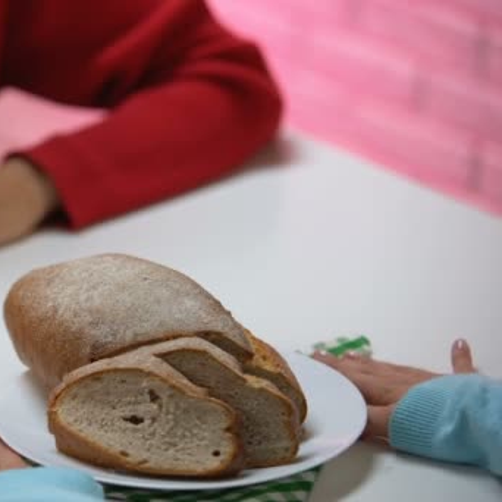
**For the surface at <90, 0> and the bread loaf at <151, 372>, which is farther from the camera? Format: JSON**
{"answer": "surface at <90, 0>"}

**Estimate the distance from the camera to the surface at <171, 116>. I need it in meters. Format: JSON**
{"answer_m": 1.8}

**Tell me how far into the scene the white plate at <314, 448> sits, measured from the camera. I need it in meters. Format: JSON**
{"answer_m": 1.2}

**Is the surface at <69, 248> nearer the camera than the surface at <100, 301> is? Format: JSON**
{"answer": false}

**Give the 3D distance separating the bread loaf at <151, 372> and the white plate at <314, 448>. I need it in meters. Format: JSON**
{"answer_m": 0.1}

